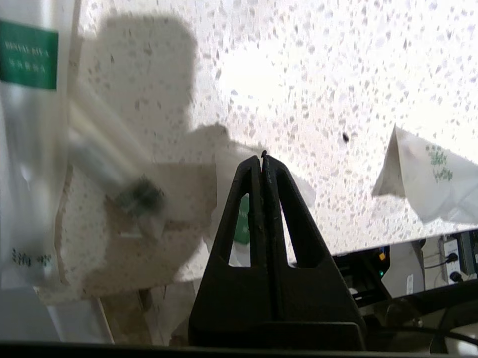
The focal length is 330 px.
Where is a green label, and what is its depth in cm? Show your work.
Pixel: (27, 44)
Edges: (25, 85), (28, 25)
Apparent size = √((28 - 25)² + (85 - 25)²) = 60 px
Real size ≈ 2.8 cm
Depth = focal length × real size / apparent size = 330 × 2.8 / 60 = 15.4 cm
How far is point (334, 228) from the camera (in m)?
0.23
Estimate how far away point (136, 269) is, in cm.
22.6
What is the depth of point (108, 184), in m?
0.19
